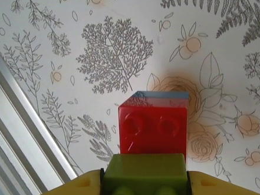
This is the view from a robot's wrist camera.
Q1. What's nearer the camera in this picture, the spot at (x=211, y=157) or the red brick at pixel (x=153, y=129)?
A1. the red brick at pixel (x=153, y=129)

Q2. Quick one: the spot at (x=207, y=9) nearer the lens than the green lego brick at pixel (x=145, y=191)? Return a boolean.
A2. false

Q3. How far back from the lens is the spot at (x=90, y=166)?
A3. 21.0 centimeters

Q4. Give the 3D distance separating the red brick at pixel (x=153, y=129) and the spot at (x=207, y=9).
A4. 10.4 centimeters

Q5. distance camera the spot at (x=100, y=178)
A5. 8.6 centimeters

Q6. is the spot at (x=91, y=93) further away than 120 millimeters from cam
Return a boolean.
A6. true

